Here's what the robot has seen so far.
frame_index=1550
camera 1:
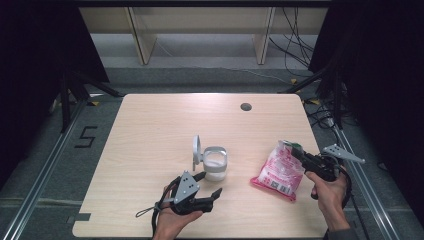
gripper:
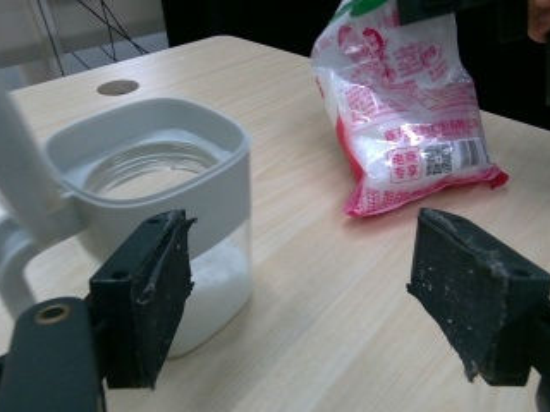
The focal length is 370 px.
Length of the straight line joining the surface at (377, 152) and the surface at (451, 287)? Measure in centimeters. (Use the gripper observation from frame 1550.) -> Around 19.9 centimetres.
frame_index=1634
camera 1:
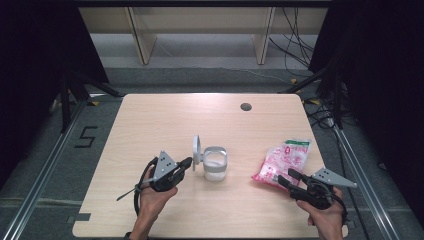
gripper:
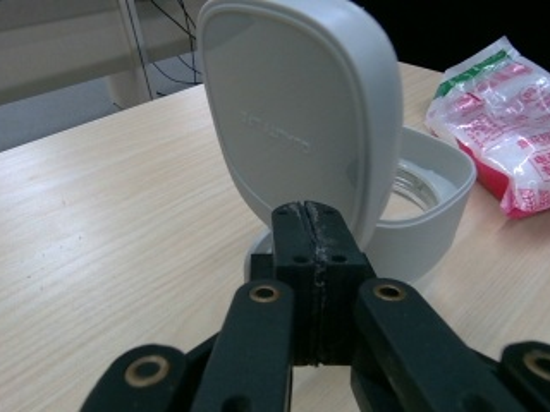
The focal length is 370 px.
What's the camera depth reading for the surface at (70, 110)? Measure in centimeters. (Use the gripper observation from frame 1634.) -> Looks like 188.5 centimetres.
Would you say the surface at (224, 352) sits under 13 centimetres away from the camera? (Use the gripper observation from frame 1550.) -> No
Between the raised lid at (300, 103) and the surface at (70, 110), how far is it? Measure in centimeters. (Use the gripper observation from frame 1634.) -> About 212.4 centimetres, straight-line.
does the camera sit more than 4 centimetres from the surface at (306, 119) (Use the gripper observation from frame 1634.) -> Yes
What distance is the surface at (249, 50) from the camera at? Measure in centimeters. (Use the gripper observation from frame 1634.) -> It's 9.5 centimetres away.
